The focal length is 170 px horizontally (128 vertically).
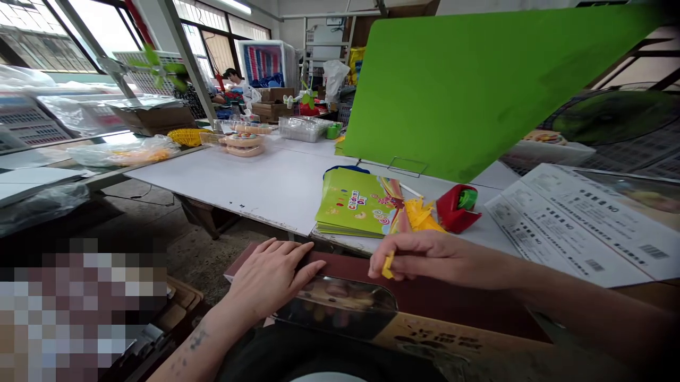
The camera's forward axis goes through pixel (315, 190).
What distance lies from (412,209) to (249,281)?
535 mm

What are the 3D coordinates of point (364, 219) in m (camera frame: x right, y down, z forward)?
(0.145, 0.115, 0.489)

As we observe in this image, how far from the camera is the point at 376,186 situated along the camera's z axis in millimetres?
645

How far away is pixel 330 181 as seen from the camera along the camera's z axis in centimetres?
65.5

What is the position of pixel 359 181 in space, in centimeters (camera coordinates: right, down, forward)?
(17.3, -4.5, 66.4)

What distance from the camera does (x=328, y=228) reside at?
0.46 meters

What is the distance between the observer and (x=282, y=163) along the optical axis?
798mm

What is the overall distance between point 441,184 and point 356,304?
0.68 metres

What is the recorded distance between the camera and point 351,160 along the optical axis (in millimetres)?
858

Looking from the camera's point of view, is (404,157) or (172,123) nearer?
(404,157)

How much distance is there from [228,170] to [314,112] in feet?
4.91

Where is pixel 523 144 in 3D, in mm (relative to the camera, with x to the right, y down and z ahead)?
(1330, -388, 1054)

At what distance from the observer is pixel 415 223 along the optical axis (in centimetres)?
49.3

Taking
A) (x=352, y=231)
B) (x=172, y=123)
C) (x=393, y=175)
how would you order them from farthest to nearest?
(x=172, y=123), (x=393, y=175), (x=352, y=231)

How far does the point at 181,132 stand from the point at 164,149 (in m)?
0.21

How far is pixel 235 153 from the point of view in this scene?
84.1cm

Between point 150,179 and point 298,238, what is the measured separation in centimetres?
65.2

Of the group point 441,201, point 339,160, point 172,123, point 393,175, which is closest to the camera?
point 441,201

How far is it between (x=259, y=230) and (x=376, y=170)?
0.96 meters

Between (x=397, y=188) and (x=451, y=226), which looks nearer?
(x=451, y=226)

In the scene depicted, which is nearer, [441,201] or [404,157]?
[441,201]

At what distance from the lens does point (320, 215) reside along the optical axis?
19.35 inches

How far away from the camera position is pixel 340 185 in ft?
2.06
